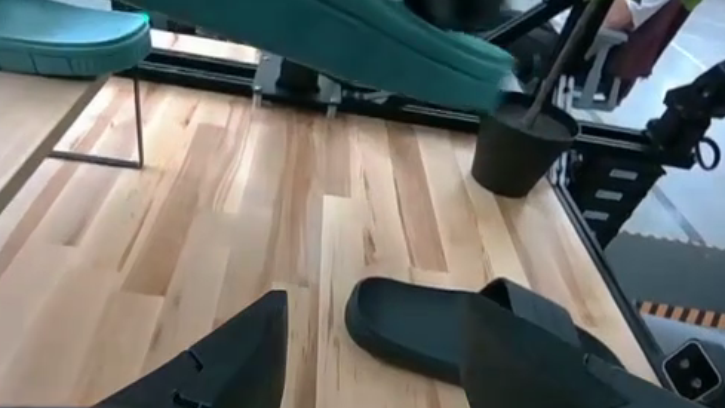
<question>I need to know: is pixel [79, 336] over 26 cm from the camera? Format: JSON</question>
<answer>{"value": true}</answer>
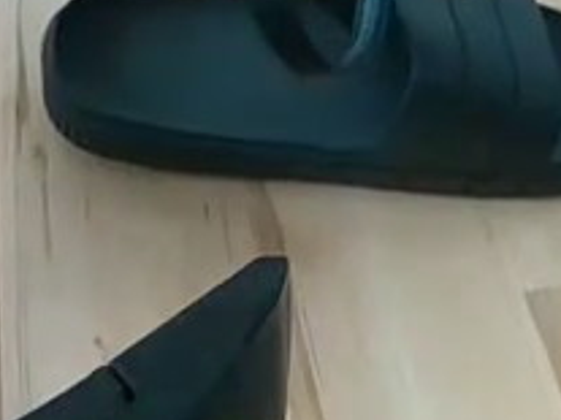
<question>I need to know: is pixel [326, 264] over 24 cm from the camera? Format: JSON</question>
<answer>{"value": true}</answer>
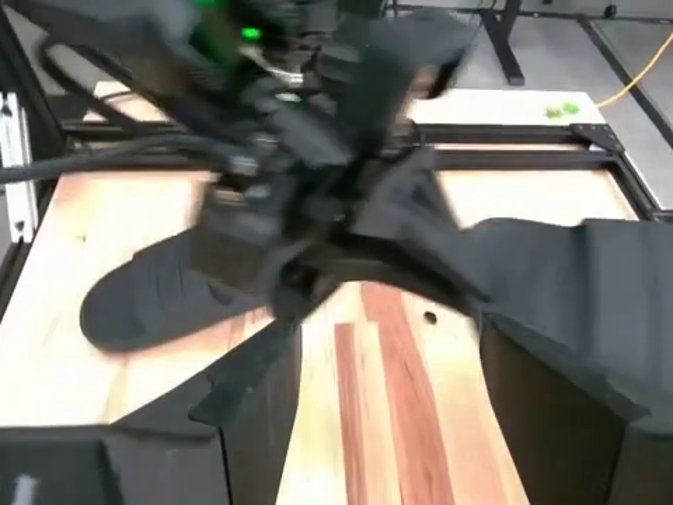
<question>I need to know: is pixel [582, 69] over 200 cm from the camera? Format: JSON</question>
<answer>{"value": true}</answer>
